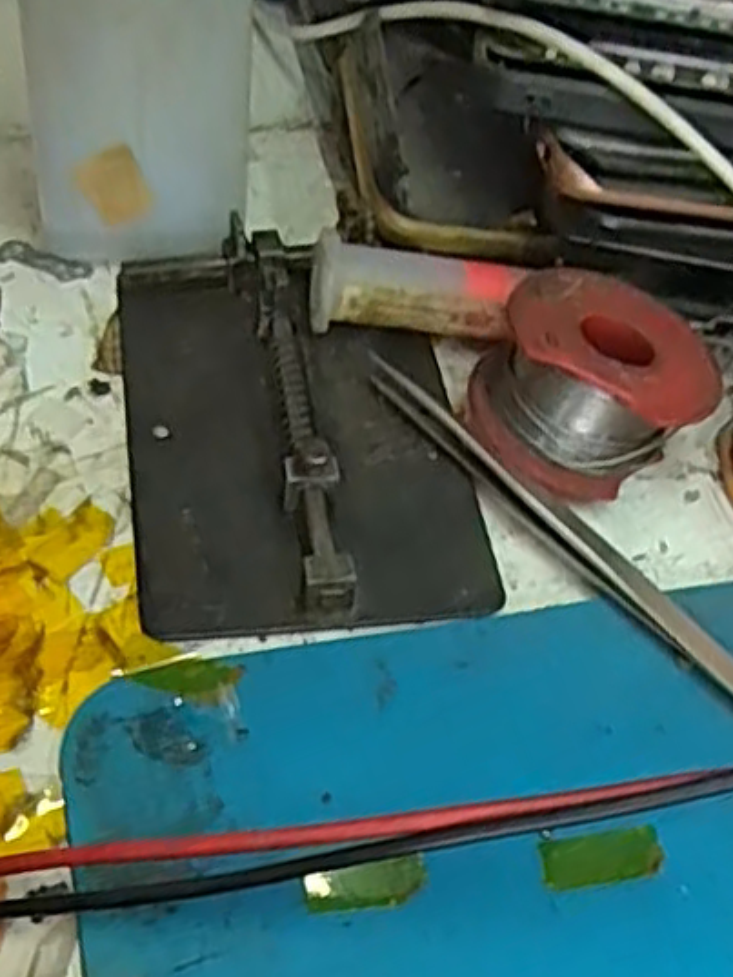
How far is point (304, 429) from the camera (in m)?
0.246
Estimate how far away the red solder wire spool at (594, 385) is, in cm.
25.3
